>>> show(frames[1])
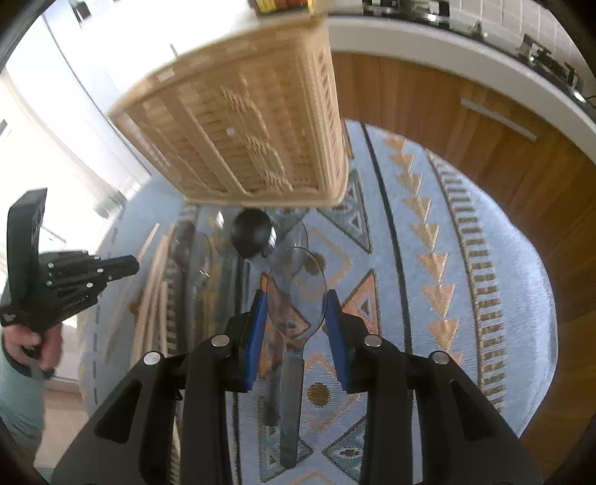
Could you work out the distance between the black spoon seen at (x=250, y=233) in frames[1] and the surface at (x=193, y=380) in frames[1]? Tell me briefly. Roughly 11.9 centimeters in a straight line.
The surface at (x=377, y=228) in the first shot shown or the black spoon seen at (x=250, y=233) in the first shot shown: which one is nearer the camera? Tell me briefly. The black spoon seen at (x=250, y=233) in the first shot shown is the nearer one.
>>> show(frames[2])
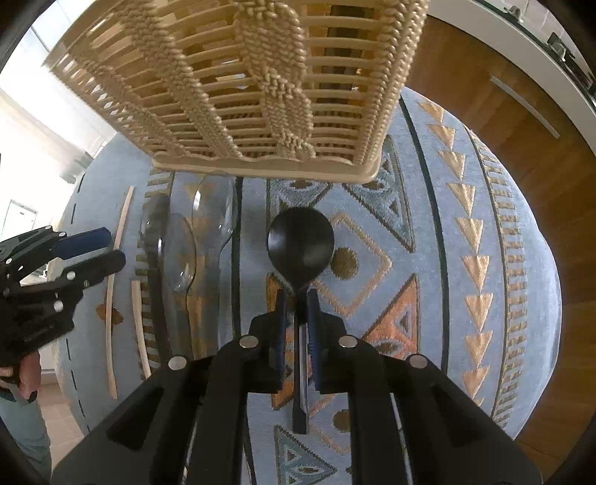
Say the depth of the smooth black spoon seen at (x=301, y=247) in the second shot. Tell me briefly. The depth is 11.7 centimeters.
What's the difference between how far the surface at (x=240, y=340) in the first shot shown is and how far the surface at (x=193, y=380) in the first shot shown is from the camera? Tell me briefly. By about 2.4 centimeters.
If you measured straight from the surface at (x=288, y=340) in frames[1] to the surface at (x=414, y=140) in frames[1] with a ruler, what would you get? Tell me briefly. Close to 40.2 centimeters.
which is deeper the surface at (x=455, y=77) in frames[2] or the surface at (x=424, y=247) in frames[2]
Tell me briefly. My answer is the surface at (x=455, y=77) in frames[2].
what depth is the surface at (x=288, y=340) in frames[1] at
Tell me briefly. Estimated at 15.5 centimeters.
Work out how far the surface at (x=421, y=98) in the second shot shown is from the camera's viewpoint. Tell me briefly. Roughly 16.2 centimeters from the viewpoint.
